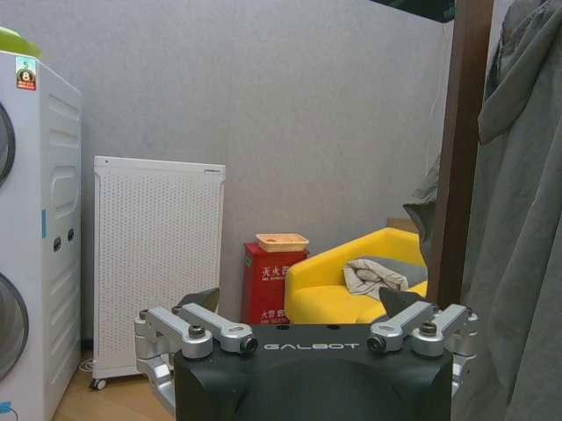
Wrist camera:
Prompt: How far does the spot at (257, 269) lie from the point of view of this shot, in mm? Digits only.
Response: 1752

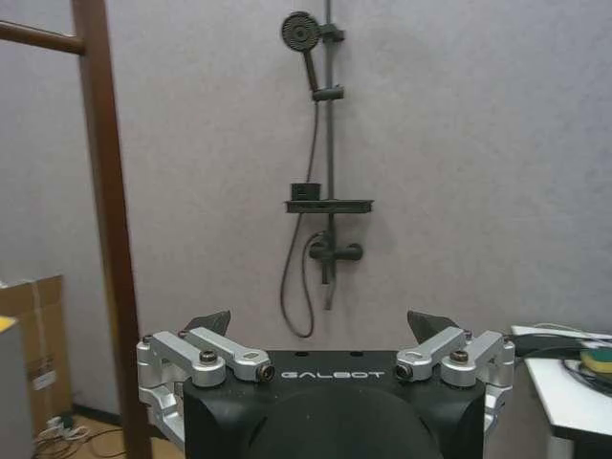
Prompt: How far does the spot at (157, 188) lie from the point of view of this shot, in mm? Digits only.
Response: 1492

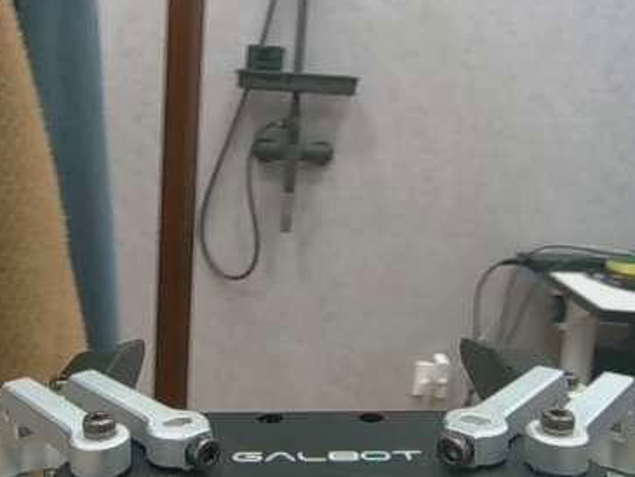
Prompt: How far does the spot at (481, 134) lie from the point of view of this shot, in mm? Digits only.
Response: 1670

